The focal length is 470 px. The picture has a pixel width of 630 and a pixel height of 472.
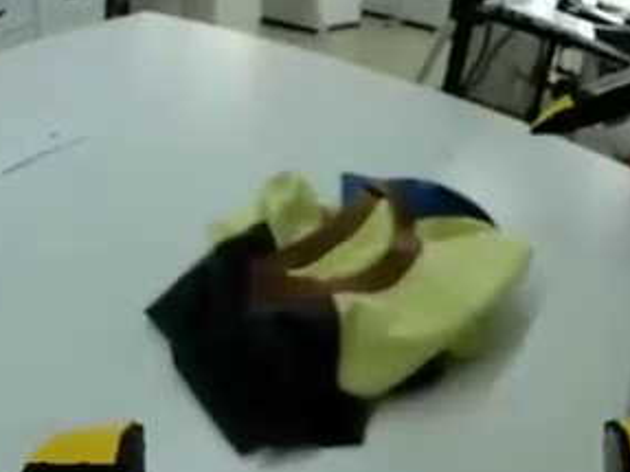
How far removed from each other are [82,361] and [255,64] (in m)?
0.567

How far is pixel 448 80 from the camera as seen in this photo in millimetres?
848

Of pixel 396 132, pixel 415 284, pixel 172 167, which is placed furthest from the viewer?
pixel 396 132

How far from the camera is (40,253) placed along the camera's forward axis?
319 millimetres

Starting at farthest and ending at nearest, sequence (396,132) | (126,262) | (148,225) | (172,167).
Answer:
(396,132), (172,167), (148,225), (126,262)

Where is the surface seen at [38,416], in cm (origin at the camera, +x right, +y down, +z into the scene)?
(-15.8, 9.9, 21.5)

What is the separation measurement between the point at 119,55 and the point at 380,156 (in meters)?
0.539

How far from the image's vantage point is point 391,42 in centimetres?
404.5

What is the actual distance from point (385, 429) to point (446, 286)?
3.49 inches

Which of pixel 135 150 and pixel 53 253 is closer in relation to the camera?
pixel 53 253

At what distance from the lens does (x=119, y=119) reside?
511 millimetres

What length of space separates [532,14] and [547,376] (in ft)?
1.977

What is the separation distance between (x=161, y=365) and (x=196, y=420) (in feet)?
0.143

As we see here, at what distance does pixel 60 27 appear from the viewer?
6.346ft

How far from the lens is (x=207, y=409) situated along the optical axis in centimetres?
23.1

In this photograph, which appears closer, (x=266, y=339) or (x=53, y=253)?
(x=266, y=339)

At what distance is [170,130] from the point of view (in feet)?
1.614

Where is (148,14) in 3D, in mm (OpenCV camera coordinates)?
(-431, -546, 1023)

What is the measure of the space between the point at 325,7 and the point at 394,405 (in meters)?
4.334

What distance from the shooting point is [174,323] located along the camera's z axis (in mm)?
265

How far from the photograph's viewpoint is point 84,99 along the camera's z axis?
559 mm

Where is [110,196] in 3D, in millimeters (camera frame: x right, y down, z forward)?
(-182, -34, 386)

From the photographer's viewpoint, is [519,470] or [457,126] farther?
[457,126]
